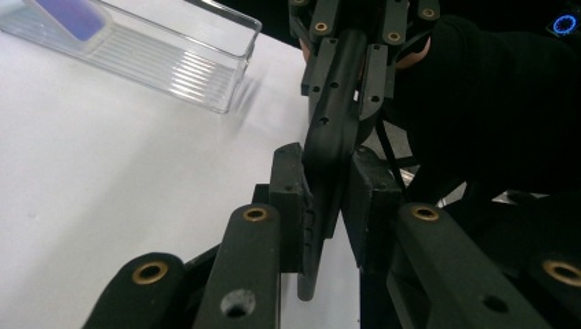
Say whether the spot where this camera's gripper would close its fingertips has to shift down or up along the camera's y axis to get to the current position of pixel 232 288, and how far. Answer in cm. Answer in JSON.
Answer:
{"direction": "down", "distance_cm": 1.9}

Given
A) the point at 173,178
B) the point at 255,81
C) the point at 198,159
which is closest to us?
the point at 173,178

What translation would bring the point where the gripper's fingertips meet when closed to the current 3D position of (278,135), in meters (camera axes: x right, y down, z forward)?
(-0.023, -0.036, 0.232)

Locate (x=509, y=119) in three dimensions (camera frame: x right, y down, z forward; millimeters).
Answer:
(211, -43, 286)

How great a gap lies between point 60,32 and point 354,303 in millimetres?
404

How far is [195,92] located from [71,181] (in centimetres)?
15.9

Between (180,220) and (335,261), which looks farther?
(335,261)

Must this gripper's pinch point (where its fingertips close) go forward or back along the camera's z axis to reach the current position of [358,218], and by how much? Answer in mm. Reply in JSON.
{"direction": "back", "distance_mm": 28}

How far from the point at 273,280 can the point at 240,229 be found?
0.017 meters

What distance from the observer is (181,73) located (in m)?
0.351

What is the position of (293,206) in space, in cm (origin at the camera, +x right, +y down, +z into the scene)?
(0.1, 1.1, 7.6)

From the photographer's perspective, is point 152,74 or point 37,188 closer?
point 37,188

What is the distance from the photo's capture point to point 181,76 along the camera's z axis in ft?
1.139

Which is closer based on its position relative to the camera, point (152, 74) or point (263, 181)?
point (263, 181)

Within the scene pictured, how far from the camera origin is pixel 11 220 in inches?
7.64

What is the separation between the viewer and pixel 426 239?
0.060 m

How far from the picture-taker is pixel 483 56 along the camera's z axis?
25.6cm

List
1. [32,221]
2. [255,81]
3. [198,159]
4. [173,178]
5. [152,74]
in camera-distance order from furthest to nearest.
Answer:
[255,81]
[152,74]
[198,159]
[173,178]
[32,221]

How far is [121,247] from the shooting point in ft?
0.679

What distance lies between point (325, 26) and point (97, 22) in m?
0.325

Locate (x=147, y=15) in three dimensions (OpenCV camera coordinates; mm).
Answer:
(-196, -204, 404)

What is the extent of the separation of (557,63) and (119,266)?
400 mm

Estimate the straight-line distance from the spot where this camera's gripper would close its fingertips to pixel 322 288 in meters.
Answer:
0.164

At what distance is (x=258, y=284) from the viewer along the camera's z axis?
0.165 feet

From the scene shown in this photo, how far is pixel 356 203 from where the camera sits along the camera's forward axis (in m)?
0.086

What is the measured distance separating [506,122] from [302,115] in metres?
0.218

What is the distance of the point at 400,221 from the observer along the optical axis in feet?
0.229
